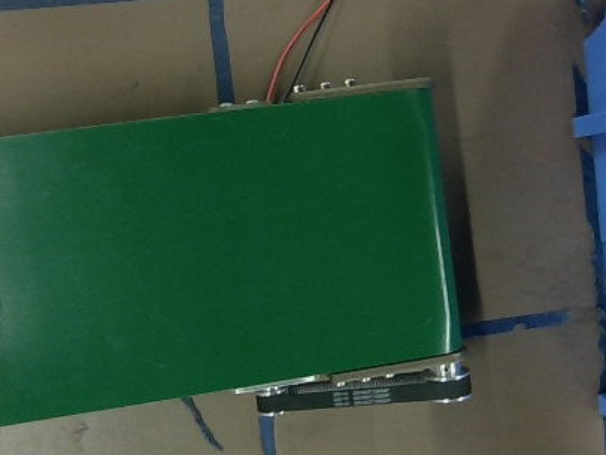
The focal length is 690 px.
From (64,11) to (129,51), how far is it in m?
0.04

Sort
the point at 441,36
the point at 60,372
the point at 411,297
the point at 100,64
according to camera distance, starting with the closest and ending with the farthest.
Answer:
the point at 60,372
the point at 411,297
the point at 100,64
the point at 441,36

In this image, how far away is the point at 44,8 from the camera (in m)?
0.42

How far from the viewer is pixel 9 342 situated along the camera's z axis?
35.8 centimetres

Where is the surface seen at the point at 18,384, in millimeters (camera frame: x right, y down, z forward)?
(-149, 82, 358)

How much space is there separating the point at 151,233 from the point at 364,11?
20.3cm

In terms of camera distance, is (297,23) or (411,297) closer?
(411,297)

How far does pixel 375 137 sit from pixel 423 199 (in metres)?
0.04

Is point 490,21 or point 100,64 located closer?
point 100,64

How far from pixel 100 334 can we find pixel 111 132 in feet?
0.35

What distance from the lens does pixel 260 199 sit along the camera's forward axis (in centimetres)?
37.6

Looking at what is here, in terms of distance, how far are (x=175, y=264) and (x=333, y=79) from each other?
165 mm

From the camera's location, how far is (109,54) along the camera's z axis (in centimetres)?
42.8

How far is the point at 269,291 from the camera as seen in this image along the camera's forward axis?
37.7 centimetres

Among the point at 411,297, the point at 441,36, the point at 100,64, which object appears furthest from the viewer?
the point at 441,36

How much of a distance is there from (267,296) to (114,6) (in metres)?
0.20

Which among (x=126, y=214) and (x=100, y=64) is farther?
(x=100, y=64)

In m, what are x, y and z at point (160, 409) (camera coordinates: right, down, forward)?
(-0.091, 0.117, 0.440)

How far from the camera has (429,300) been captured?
1.278 ft

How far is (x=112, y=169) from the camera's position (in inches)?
14.32

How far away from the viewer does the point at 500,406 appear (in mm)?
474

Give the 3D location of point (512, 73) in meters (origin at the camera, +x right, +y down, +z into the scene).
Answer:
(0.139, -0.102, 0.467)

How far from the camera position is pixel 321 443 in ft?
1.50
